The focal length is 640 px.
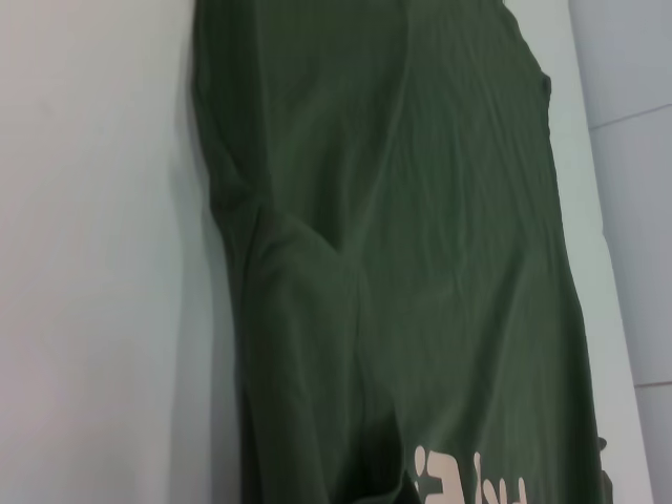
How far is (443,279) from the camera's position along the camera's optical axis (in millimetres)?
379

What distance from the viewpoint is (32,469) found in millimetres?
153

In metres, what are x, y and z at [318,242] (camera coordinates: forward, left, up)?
(0.247, 0.004, 0.006)

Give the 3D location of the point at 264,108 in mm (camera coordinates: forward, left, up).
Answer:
(237, 24, 55)

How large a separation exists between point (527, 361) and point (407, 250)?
0.584 feet

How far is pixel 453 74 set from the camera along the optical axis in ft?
1.544

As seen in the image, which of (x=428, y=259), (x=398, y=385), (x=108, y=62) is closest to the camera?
(x=108, y=62)

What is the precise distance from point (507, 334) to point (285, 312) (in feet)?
0.855

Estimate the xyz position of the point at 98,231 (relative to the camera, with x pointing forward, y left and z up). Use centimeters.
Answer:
(18.2, 6.5, 0.7)

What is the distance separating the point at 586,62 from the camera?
3.310ft

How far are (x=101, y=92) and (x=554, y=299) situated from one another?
1.555 feet

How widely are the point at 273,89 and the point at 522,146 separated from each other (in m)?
0.389

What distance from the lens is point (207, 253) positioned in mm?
218

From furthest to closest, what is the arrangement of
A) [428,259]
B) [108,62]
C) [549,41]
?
1. [549,41]
2. [428,259]
3. [108,62]

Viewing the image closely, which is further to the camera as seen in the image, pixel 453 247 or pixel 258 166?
pixel 453 247

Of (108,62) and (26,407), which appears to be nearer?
(26,407)

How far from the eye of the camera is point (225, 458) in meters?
0.205

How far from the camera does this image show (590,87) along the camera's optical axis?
99.7 centimetres

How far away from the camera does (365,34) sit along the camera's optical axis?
0.358m

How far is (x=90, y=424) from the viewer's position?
6.63 inches

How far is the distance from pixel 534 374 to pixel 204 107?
13.67 inches

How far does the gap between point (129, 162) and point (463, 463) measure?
0.241 metres

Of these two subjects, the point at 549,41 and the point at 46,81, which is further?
the point at 549,41
